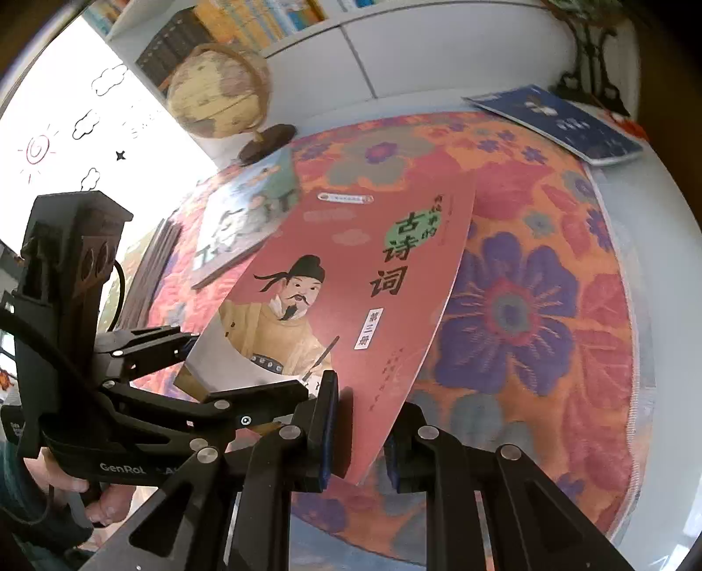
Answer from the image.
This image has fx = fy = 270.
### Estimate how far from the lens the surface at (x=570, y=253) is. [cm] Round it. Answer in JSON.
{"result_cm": 14}

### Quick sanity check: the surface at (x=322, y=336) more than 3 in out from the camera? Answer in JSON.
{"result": true}

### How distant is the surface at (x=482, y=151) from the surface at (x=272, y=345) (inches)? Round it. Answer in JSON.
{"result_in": 10}

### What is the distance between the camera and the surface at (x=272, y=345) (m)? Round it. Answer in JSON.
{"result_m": 0.17}

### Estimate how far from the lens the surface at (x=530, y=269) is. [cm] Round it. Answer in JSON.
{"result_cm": 15}

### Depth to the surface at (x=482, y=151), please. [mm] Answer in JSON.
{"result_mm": 216}

